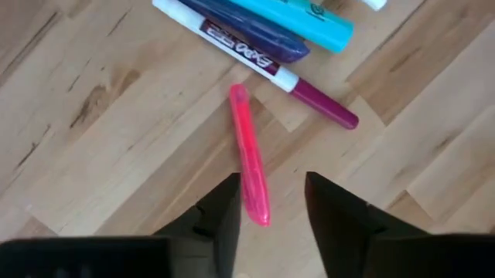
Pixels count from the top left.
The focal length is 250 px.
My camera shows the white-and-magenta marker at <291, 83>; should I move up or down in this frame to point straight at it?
up
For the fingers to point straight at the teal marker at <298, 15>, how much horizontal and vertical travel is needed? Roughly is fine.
right 1 centimeter and up 7 centimeters
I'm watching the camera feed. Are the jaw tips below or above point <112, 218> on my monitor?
above
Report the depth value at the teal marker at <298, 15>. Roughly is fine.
around 13 centimeters
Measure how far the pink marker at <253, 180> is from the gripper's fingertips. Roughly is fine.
around 5 centimeters
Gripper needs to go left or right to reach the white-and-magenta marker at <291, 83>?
right
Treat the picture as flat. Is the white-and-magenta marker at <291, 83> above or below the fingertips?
above
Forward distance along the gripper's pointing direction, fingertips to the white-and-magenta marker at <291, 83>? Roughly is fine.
around 5 centimeters
